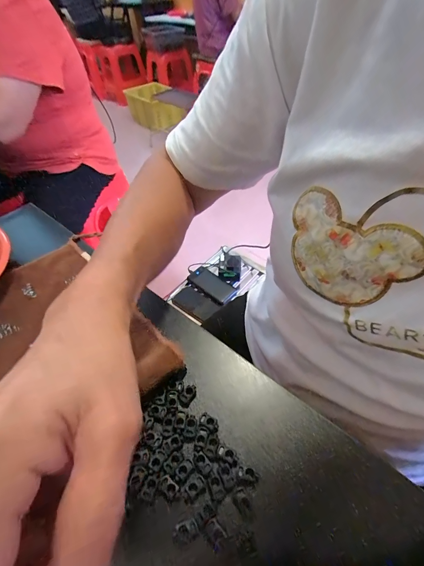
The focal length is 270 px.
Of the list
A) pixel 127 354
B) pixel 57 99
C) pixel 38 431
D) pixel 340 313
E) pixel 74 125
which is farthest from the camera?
pixel 74 125

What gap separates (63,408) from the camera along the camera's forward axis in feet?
0.329

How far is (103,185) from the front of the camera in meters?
0.952

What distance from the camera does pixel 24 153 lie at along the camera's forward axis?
2.492ft

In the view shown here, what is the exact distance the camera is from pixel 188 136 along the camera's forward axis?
0.843ft

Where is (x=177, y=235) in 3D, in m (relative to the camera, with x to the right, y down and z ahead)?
(-0.035, -0.048, 0.274)

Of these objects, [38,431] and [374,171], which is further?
[374,171]

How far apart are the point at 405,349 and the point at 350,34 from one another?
209 millimetres

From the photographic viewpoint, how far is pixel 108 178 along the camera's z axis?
3.134 ft

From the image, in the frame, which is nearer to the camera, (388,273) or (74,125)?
(388,273)

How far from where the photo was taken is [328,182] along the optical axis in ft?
0.637

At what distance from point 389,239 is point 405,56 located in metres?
0.103

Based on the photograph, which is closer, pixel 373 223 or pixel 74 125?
pixel 373 223

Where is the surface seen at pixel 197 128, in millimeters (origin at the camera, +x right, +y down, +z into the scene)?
(-13, -142, 250)

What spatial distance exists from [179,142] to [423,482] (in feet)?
1.543

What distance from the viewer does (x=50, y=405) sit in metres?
0.098

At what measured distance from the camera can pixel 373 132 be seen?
0.169 meters

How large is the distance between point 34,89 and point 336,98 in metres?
0.833

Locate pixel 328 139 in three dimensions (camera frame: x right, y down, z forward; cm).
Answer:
(8.1, -9.9, 18.9)

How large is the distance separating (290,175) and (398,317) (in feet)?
0.424

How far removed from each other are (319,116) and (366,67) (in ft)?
0.114

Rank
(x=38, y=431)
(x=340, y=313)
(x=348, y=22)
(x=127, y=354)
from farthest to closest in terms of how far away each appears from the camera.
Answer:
(x=340, y=313), (x=348, y=22), (x=127, y=354), (x=38, y=431)

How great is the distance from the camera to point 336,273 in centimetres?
20.9
